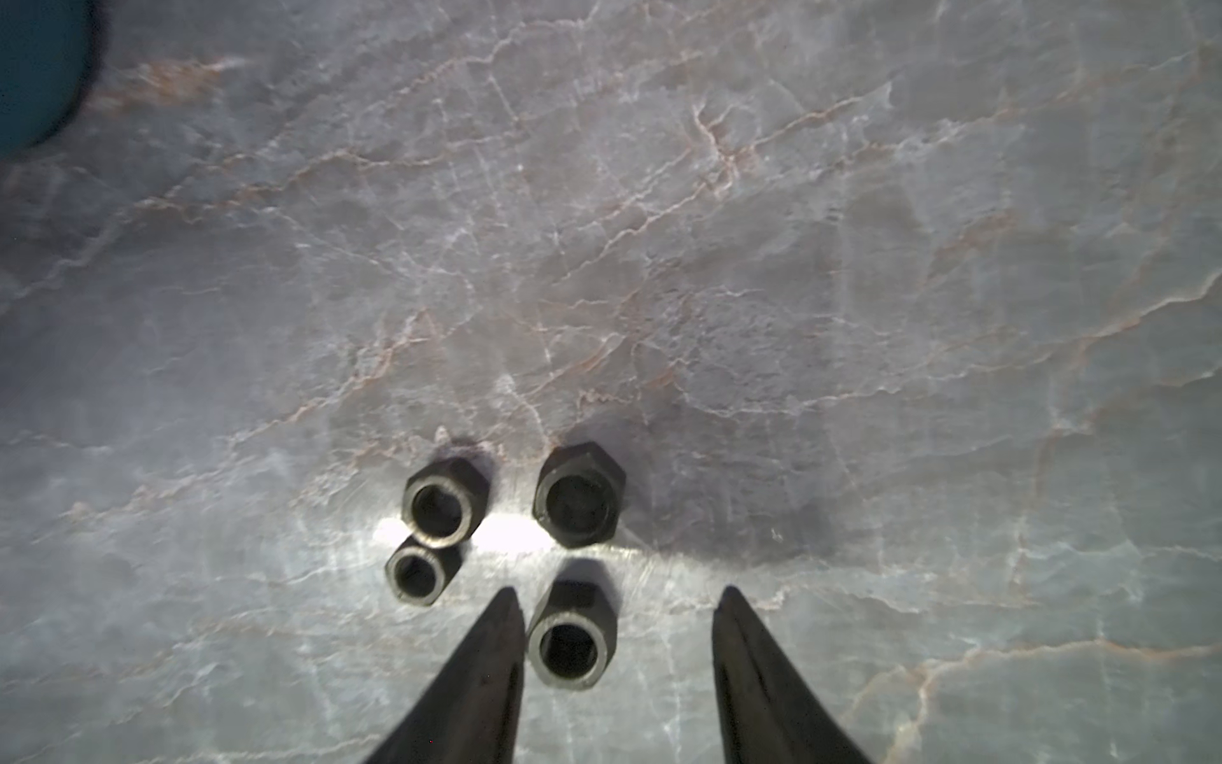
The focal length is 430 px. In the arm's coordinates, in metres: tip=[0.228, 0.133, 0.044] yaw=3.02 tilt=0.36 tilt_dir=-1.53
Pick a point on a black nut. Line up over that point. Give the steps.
Black nut: at (570, 638)
Going straight down, the gripper lands at: (620, 544)
Offset right in the image ≈ -0.014 m
Offset up in the image ≈ -0.026 m
Image right, in the arm's axes = (cos(yaw), sin(yaw)) = (cos(3.02), sin(3.02)) = (-0.993, 0.121)
Image up, in the arm's axes = (-sin(yaw), cos(yaw)) = (-0.121, -0.993)
Move = offset right * image right + offset up * image up = -0.014 * (-0.993, 0.121) + (-0.026) * (-0.121, -0.993) = (0.017, 0.024) m
Goal = tip + move = (0.228, 0.133) + (0.017, 0.024) = (0.245, 0.157) m
Length of the move = sqrt(0.017^2 + 0.024^2) = 0.029 m
Lined up to begin with (within 0.02 m)? 0.029 >= 0.02, so no
